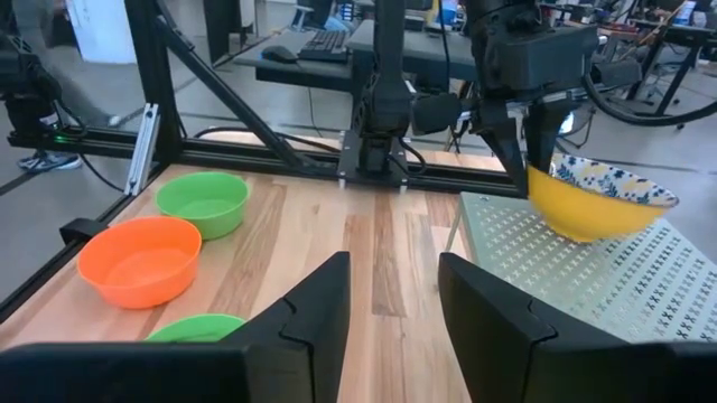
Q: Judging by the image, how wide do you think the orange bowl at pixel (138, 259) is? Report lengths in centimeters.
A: 12.0cm
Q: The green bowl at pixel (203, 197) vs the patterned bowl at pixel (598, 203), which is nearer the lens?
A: The patterned bowl
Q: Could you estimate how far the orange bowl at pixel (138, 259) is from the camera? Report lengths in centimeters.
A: 43.6cm
